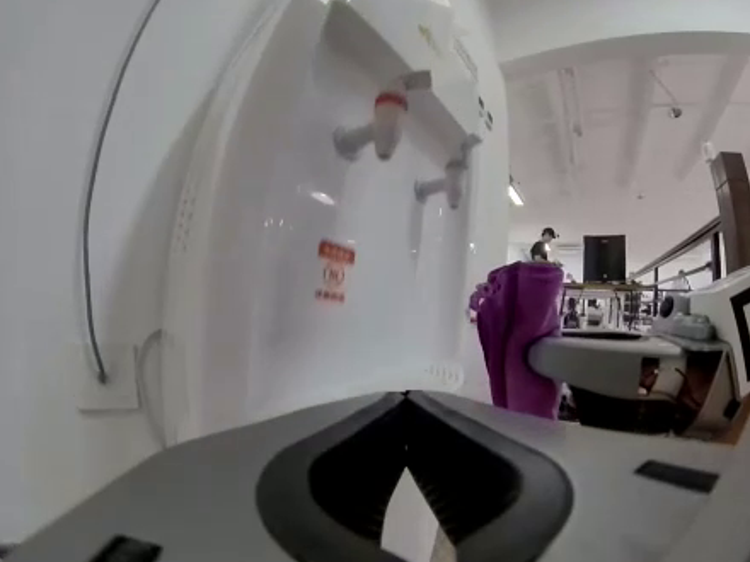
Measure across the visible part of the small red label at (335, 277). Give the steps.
True span ~ 4.8 cm
Edges: (334, 303), (337, 242)
Span in pixels = sqrt((337 - 334)**2 + (303 - 242)**2) = 61 px
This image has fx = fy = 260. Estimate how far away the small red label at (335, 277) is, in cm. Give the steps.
Depth = focal length * true span / span in pixels = 260 * 4.8 / 61 = 20.5 cm
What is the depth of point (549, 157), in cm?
432.8
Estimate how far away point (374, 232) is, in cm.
22.8
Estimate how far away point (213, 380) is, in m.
0.099
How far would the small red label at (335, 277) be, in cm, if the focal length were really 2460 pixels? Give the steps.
Depth = focal length * true span / span in pixels = 2460 * 4.8 / 61 = 193.6 cm
